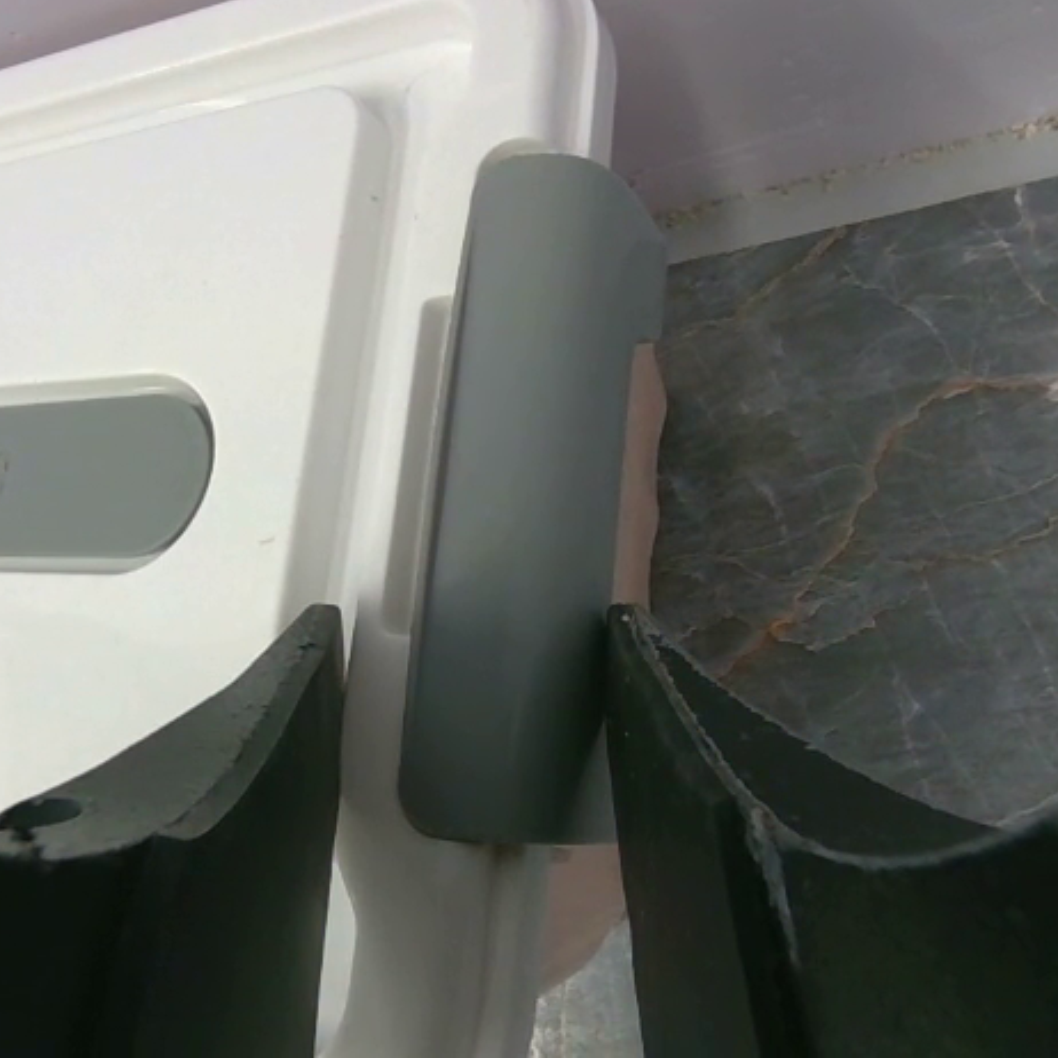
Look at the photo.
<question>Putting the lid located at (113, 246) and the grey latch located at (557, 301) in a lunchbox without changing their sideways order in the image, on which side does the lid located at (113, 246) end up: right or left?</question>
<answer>left</answer>
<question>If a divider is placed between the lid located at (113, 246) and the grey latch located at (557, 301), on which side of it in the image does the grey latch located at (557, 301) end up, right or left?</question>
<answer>right</answer>
